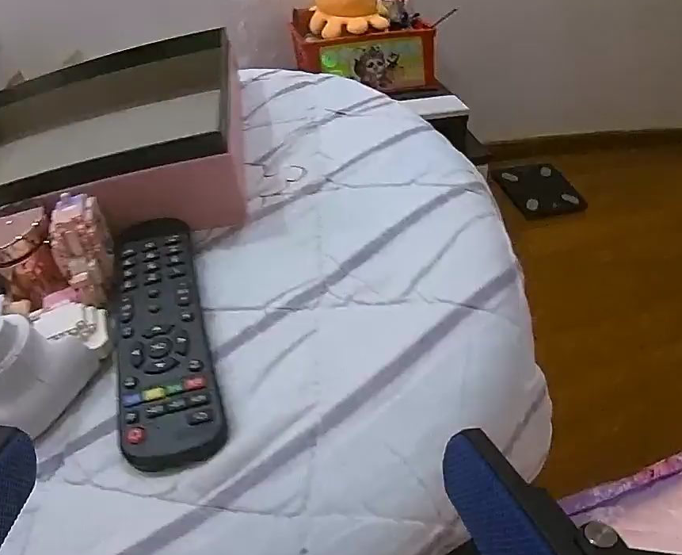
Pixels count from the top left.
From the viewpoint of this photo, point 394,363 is 20 cm away.
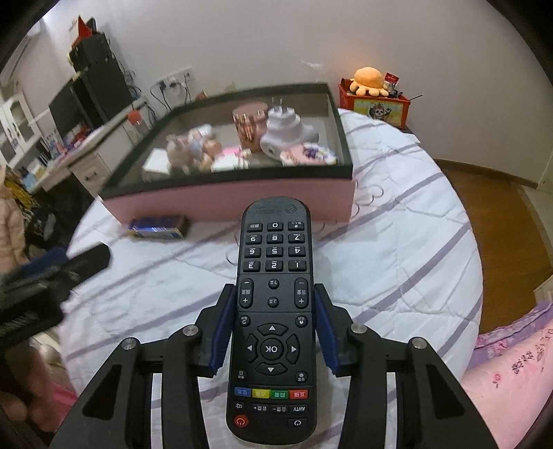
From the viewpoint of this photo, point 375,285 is 14 cm away.
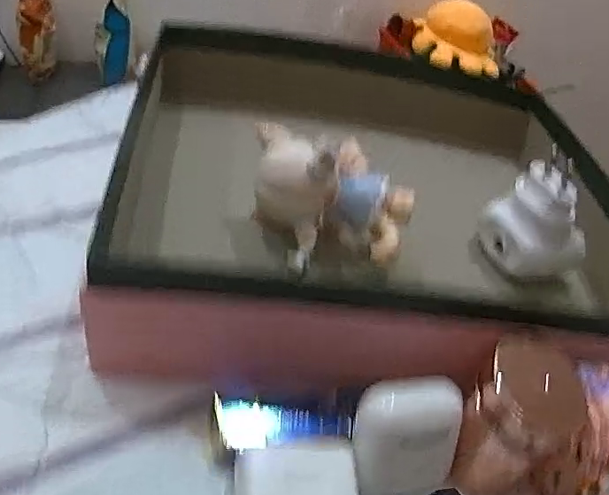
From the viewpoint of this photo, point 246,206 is 29 cm away.
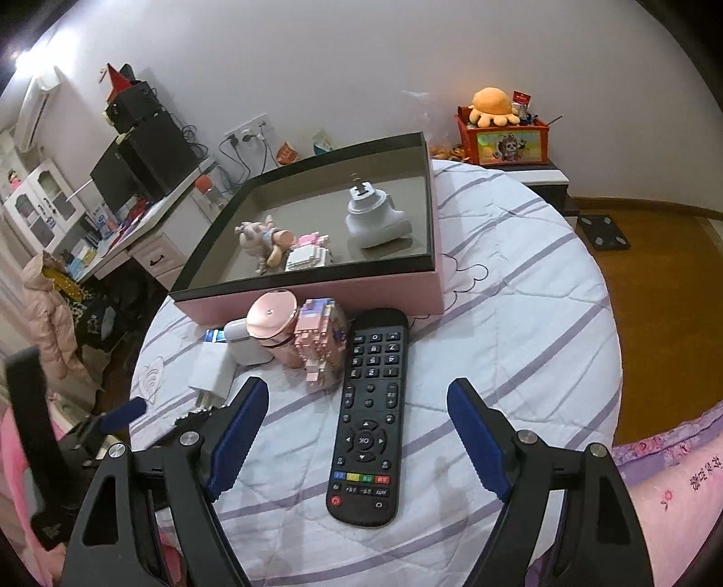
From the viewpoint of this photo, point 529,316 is 18 cm away.
